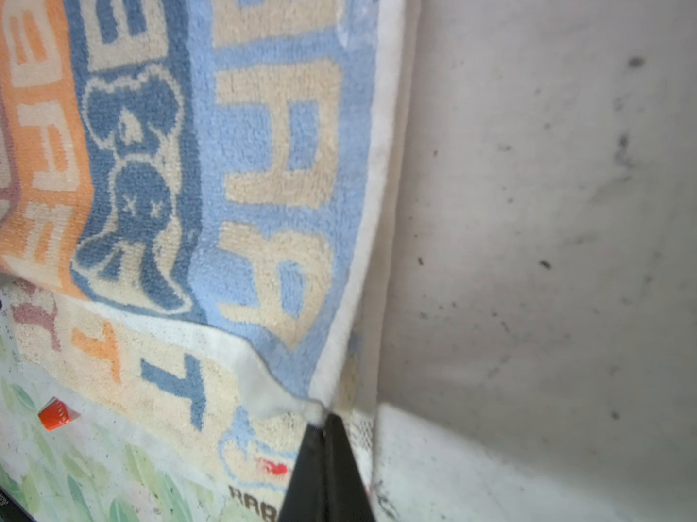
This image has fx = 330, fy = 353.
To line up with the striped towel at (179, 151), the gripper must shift left.
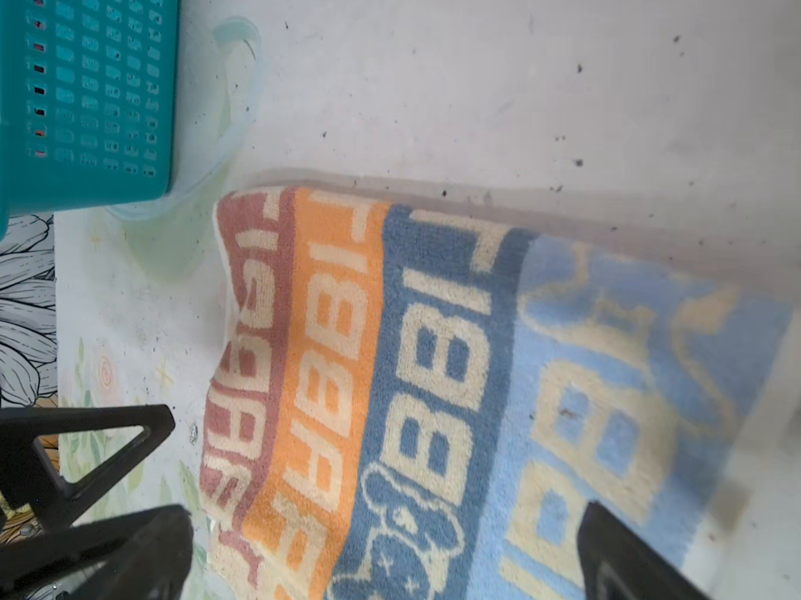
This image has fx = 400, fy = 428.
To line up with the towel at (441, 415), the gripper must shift right.
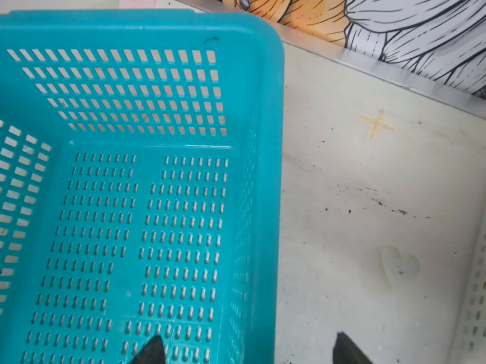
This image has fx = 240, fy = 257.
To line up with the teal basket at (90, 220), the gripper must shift left.
